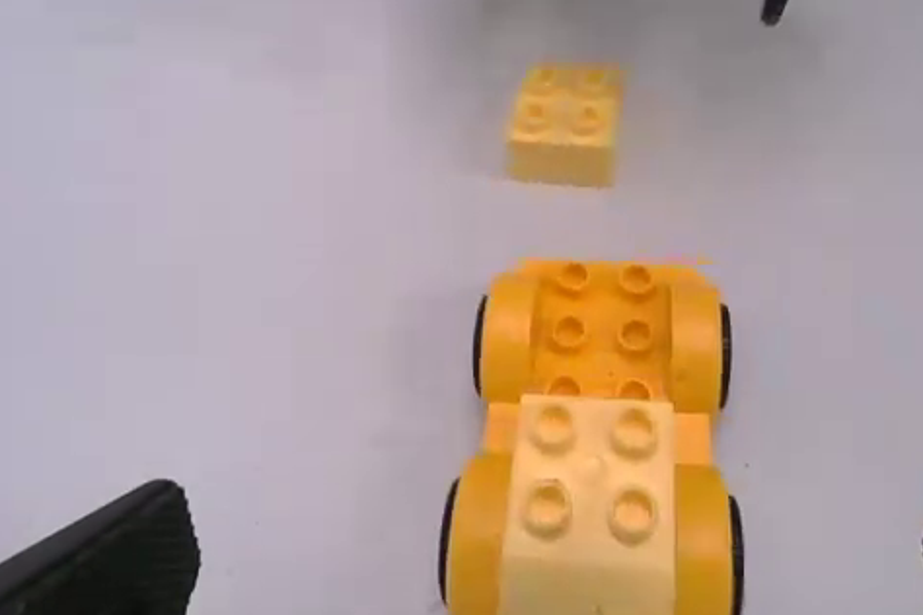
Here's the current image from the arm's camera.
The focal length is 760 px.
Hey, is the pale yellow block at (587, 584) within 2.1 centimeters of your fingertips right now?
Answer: No
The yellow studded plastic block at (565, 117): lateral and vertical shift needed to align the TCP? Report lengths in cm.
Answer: Right by 0.2 centimeters / up by 0.2 centimeters
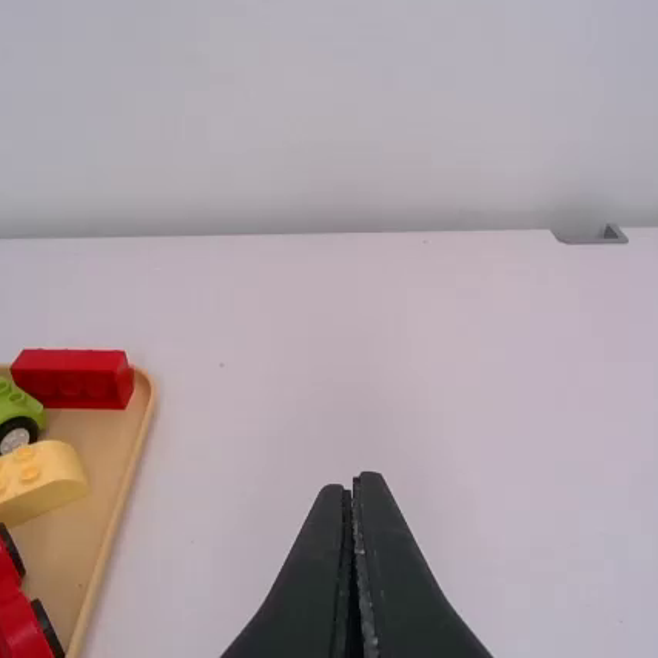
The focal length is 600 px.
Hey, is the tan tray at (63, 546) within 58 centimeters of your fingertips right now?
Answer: Yes
